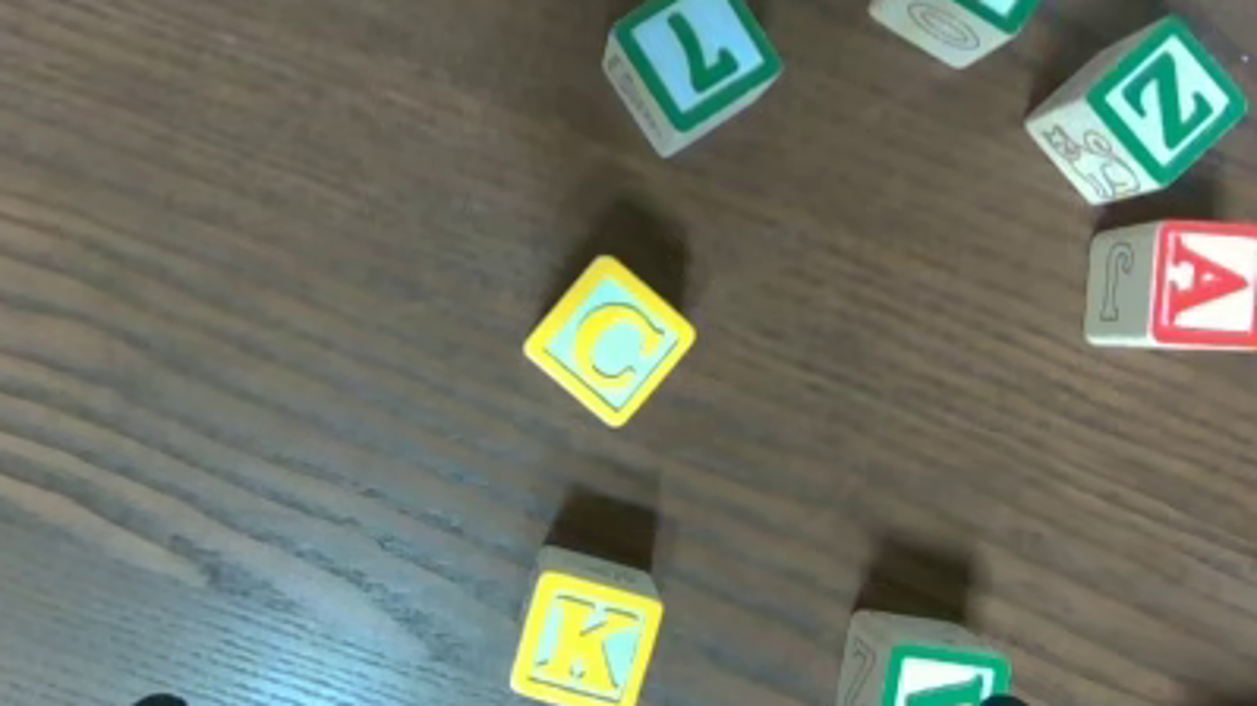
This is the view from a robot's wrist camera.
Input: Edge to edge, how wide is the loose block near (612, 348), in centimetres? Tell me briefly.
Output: The loose block near (612, 348) is approximately 3.1 cm in width.
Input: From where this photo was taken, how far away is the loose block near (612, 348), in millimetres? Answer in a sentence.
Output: The camera sees the loose block near (612, 348) at a depth of 237 mm.
